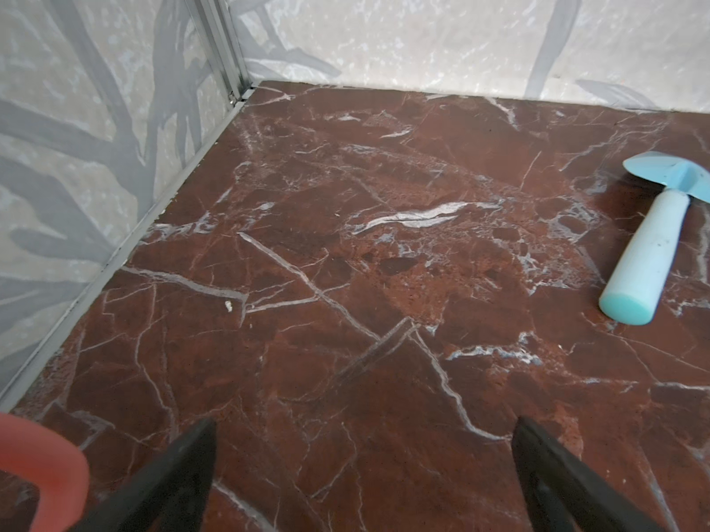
[request] Report the point-to-point distance between the surface at (286, 389) and the surface at (192, 370). [centimetres]
[reply] 6.1
[request] Estimate depth: the surface at (173, 342). [centimetres]
[reply] 19.9
[request] Between the surface at (663, 107) and the surface at (286, 389), which is at greater depth?
[reply] surface at (663, 107)
[request] what is distance of the surface at (454, 196) to the camera
[centimetres]
[reply] 25.5
[request] Along the viewing direction, how far away is the surface at (446, 33), in centimetres?
[reply] 33.6
